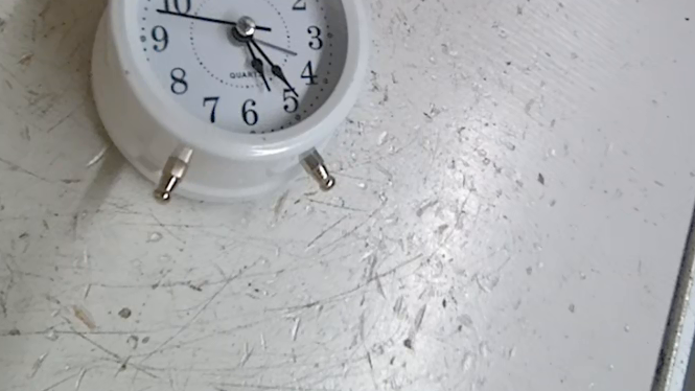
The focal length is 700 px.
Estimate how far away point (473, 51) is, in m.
0.293
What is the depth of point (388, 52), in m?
0.278
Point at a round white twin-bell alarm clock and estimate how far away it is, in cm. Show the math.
Pixel: (236, 41)
Endpoints: (101, 21), (365, 19)
Span in the image = √((365 − 101)² + (21 − 19)²) = 264 px
True span ≈ 8.0 cm
Depth = focal length × true span ÷ span in the image = 700 × 8.0 ÷ 264 = 21.2 cm
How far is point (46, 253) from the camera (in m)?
0.219
